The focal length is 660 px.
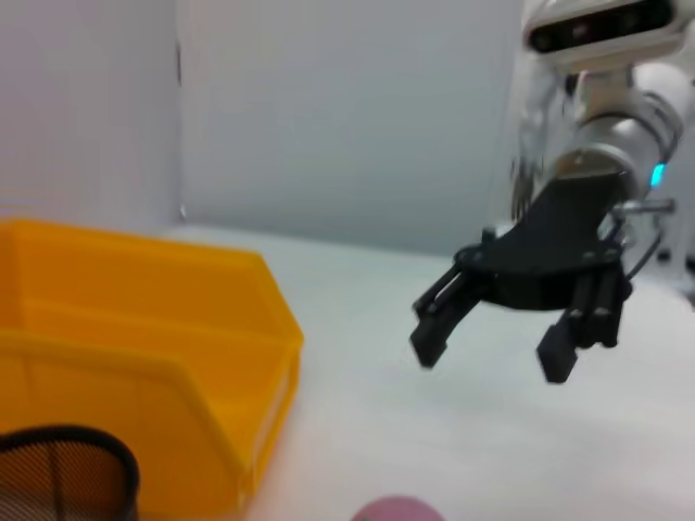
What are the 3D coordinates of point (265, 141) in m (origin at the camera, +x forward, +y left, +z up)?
(0.803, 0.090, 0.148)

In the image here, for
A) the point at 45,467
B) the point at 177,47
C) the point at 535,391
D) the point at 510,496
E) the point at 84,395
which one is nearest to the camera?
the point at 45,467

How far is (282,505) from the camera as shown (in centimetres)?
41.2

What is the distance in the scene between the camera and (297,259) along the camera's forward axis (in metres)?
0.74

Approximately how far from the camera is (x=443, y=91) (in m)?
0.79

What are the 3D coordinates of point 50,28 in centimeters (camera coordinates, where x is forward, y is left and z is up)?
(52.2, 22.6, 18.3)

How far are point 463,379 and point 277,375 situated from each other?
0.620 ft

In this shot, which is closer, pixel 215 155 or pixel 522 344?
pixel 522 344

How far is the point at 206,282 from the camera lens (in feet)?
1.51

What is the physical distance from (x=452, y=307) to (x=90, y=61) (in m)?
0.40

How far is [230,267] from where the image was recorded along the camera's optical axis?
454 millimetres

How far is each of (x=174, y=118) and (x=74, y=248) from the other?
34.8 centimetres

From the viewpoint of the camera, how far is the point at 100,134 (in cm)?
61.9

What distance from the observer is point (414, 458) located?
0.46 m

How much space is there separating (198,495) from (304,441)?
0.358 ft

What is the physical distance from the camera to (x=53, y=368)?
1.156ft

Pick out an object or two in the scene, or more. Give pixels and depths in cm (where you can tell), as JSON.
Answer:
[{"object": "trash can", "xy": [142, 327], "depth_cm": 48.3}, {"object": "peach", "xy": [396, 508]}]

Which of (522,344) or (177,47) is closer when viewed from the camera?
(522,344)
